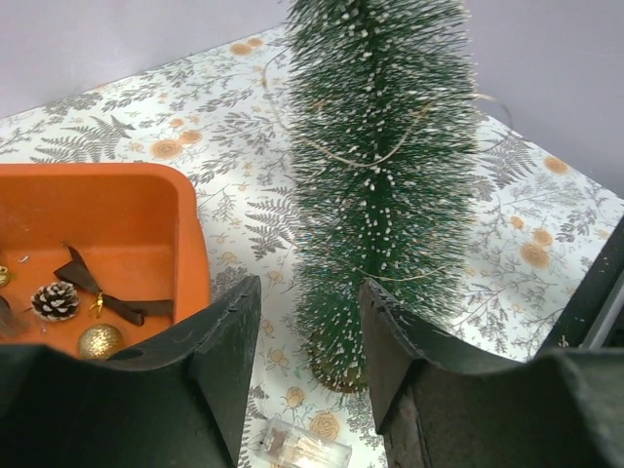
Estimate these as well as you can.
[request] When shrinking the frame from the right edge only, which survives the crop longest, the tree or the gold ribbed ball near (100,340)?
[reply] the gold ribbed ball
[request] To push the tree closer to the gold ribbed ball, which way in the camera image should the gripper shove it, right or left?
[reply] left
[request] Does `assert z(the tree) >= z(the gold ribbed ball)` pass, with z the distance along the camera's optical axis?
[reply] no
